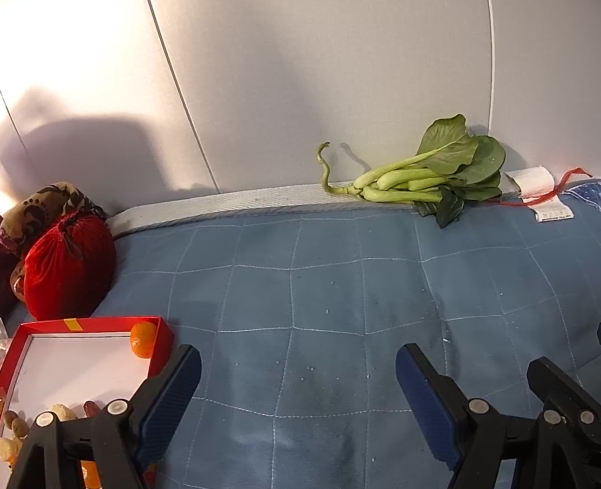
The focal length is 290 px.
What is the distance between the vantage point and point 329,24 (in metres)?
0.248

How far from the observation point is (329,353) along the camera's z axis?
21.4 cm

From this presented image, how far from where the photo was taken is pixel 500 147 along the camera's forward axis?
10.11 inches

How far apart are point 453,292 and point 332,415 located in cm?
14.8

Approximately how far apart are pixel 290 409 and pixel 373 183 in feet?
0.869

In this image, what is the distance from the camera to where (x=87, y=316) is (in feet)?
0.938

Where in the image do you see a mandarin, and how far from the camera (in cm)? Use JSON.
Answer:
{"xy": [143, 339], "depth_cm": 21.8}

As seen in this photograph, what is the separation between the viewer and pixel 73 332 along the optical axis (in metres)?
0.251

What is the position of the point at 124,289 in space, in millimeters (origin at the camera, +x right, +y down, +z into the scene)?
(-218, 52, 306)

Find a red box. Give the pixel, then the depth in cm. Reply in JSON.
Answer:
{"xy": [93, 323], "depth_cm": 24.4}

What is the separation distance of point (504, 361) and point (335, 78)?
0.330m

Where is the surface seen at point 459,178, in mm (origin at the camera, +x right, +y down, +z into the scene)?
(177, -76, 281)

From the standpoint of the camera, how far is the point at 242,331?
23.9 centimetres

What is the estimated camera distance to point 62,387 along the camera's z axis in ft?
0.655

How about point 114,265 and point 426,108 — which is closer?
point 426,108

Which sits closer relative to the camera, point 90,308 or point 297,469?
point 297,469

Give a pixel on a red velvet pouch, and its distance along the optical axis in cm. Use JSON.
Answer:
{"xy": [70, 267], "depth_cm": 26.3}

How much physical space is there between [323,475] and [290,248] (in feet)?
0.712

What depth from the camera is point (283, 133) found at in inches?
13.66

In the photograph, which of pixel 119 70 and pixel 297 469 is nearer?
pixel 297 469
